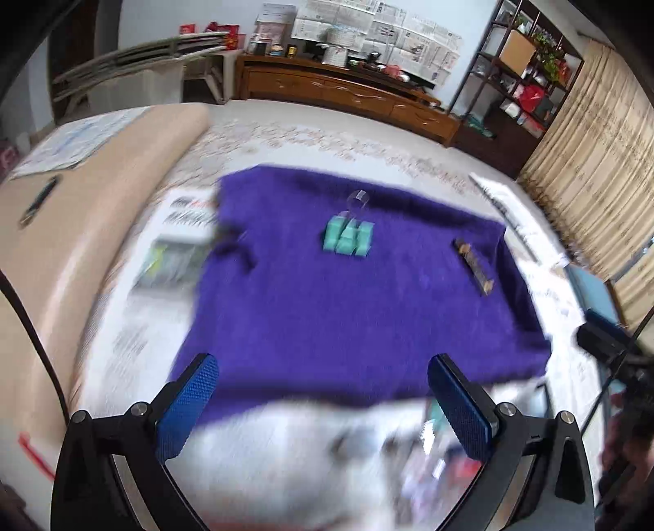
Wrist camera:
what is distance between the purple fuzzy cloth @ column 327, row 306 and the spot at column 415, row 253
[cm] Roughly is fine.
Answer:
12
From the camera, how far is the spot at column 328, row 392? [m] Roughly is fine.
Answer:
0.13
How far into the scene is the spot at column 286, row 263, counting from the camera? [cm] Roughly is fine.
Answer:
21
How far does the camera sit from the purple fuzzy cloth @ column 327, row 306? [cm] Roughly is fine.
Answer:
20
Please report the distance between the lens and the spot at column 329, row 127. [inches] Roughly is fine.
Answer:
55
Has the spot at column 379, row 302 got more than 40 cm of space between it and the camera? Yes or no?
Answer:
No
